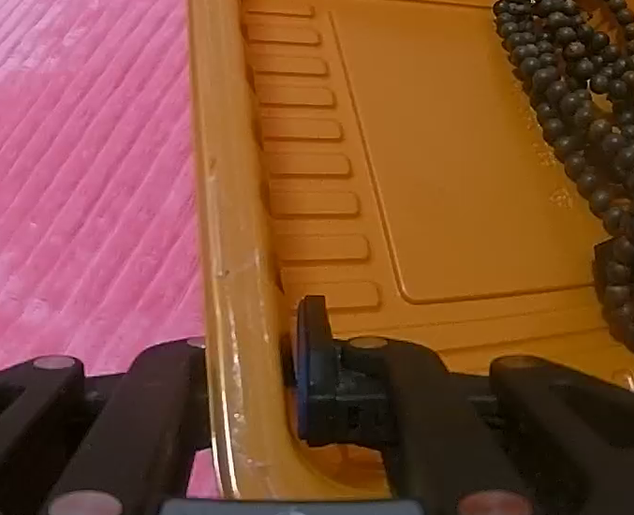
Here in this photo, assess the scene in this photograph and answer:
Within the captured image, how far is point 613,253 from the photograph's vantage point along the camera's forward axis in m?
0.20

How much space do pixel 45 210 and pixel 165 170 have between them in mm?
66

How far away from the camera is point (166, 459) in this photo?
2.96 inches

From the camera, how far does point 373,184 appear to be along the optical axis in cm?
21.6

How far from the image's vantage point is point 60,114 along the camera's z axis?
35.8 cm

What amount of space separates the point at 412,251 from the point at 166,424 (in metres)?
0.14

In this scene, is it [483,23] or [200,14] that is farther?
[483,23]

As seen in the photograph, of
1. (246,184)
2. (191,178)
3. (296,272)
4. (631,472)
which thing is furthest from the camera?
(191,178)

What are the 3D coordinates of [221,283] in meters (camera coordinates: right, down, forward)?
(-0.016, 0.004, 0.117)

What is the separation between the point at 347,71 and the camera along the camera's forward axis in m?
0.24

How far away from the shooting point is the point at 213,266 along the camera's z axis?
0.12 metres

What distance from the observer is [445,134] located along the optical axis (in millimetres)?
234

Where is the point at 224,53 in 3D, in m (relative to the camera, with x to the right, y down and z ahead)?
(-0.020, -0.043, 0.143)

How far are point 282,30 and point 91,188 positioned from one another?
0.14 metres

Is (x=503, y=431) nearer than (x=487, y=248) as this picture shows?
Yes

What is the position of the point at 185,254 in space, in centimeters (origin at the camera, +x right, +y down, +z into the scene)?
(-5.5, -0.1, 29.1)

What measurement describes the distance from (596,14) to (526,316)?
0.14 metres

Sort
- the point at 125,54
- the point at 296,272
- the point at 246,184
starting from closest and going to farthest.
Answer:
the point at 246,184 < the point at 296,272 < the point at 125,54

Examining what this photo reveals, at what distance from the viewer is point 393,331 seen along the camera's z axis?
0.631 ft

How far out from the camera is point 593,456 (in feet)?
0.23

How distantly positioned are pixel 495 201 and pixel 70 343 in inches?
7.13

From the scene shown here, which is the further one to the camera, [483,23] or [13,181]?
[13,181]

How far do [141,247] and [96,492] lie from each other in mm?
240
